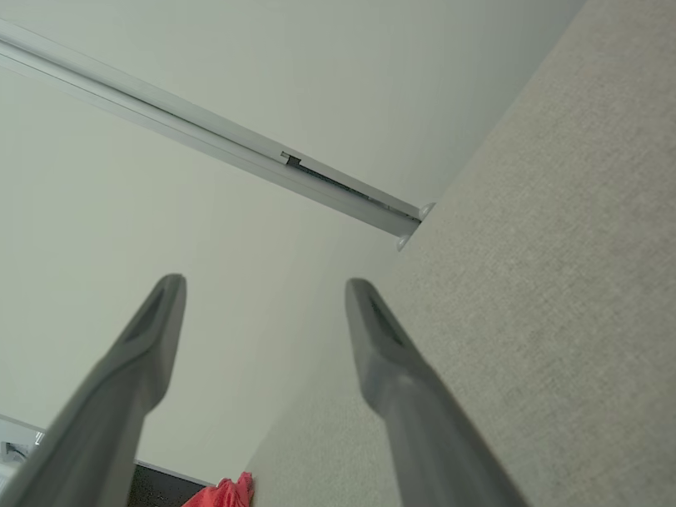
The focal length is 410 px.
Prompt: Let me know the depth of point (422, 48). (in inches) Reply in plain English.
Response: Measured from the camera, point (422, 48) is 23.9 inches away.

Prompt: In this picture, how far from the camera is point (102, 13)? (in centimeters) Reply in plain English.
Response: From the lens, point (102, 13) is about 55.1 centimeters away.

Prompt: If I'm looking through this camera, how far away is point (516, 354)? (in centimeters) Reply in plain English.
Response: Point (516, 354) appears at a camera distance of 24.3 centimeters.

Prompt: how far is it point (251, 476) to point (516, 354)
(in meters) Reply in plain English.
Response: The distance from point (251, 476) to point (516, 354) is 0.503 meters.

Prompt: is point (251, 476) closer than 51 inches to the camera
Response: Yes.

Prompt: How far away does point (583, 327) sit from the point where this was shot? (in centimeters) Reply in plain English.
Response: From the viewpoint of this photo, point (583, 327) is 21.5 centimeters away.

